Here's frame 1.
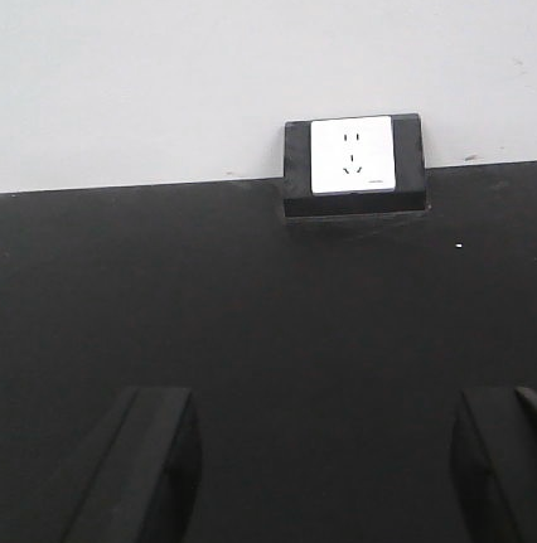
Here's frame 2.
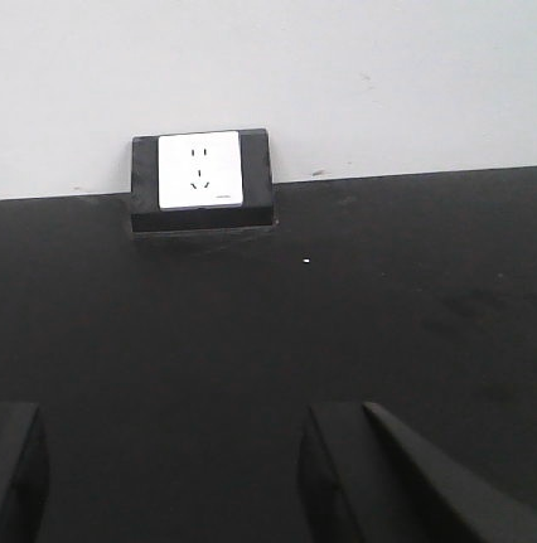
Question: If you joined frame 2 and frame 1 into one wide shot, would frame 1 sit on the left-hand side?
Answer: yes

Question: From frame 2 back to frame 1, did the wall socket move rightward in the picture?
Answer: yes

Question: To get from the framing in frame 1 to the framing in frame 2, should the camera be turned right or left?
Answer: right

